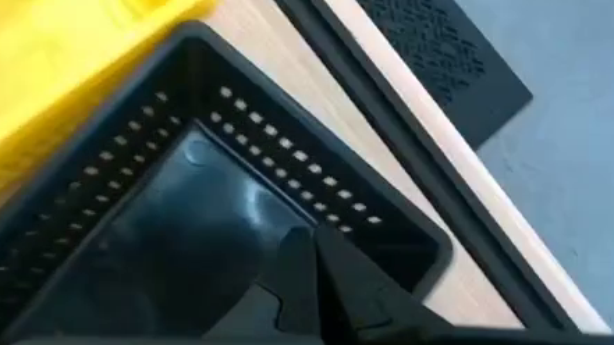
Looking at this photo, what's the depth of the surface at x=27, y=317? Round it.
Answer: Approx. 15 cm.
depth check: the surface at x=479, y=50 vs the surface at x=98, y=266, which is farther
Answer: The surface at x=479, y=50.
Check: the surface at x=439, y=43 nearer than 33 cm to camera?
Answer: Nope.
